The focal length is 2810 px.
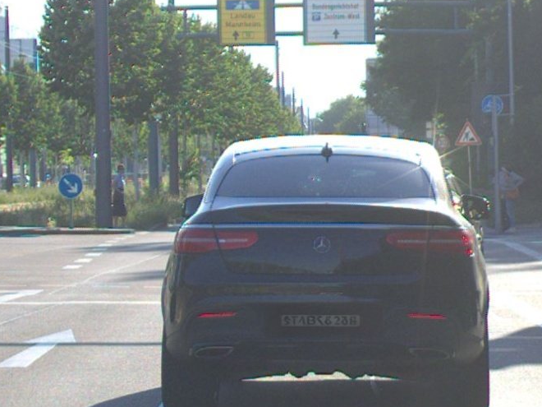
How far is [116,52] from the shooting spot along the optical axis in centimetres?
7572

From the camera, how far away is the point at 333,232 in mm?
16069

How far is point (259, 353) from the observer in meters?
16.4

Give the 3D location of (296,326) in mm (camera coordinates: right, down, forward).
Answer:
(147, 700, 16132)

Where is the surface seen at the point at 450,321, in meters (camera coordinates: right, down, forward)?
(1.04, 0.68, 16.27)

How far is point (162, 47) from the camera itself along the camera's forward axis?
249 ft

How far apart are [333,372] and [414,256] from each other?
0.95 meters

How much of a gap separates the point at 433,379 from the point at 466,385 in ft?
0.99

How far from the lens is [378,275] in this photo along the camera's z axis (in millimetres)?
16167

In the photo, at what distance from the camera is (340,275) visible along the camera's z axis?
1623cm

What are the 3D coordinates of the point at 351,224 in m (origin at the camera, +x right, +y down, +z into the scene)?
(0.46, 0.12, 16.33)

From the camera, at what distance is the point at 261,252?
16378 mm

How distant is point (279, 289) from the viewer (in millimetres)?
16336

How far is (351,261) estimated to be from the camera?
1636cm
